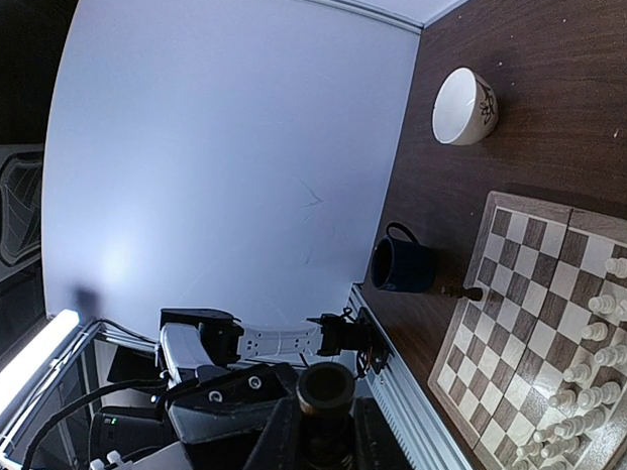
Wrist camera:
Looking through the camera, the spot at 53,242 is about 80.1 centimetres away.
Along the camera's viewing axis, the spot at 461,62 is 53.4 centimetres out.
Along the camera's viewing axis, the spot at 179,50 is 72.3 centimetres out.
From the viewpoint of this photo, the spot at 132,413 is 21.4 centimetres away.
